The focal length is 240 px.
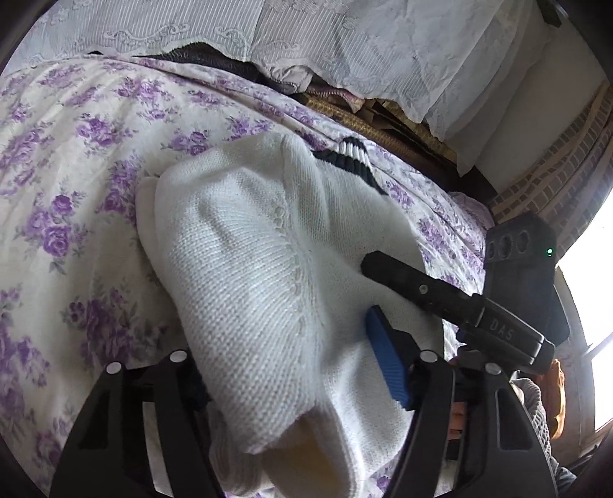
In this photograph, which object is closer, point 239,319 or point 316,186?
point 239,319

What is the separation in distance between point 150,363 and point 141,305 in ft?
0.103

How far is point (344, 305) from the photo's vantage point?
0.118m

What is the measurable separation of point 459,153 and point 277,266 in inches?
34.95

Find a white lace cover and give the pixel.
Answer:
(345, 46)

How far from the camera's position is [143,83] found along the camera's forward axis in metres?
0.179

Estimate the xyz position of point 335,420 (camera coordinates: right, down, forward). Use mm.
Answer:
(13, 68, 75)

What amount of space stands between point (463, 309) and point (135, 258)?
18.4cm

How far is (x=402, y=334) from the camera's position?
9.4 cm

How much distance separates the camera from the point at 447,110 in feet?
1.583

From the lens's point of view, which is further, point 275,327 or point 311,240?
point 311,240

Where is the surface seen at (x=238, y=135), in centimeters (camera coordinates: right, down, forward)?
(-7.2, -12.8, 23.2)

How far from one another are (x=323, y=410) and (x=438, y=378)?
4.5 cm

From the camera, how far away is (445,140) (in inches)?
24.70

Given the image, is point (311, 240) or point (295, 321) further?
point (311, 240)

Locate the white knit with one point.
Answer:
(249,276)

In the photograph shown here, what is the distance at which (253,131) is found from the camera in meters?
0.247

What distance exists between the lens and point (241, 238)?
10.5cm

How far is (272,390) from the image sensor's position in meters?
0.070
